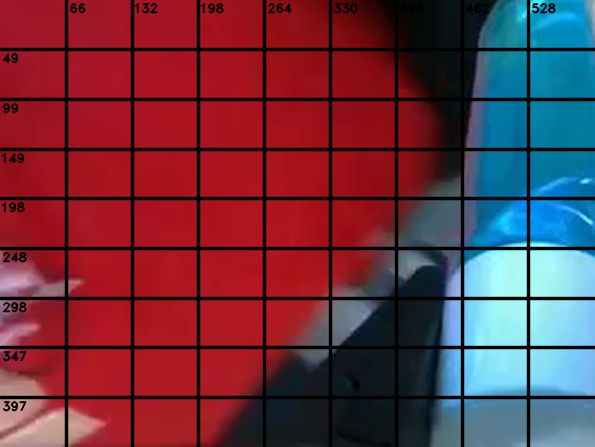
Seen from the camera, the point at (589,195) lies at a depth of 8.8 centimetres.
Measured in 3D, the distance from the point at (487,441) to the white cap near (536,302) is 1.5 centimetres.
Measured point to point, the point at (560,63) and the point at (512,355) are 6.1 centimetres apart.
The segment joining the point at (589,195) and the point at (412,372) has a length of 3.6 centimetres.
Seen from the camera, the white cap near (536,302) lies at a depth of 7.5 centimetres.
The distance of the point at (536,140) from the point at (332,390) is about 5.0 centimetres.
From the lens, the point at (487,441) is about 7.3 centimetres away.
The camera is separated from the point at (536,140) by 9.8 centimetres.
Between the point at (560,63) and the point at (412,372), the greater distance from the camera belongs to the point at (560,63).
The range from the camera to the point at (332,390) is 6.9 centimetres.
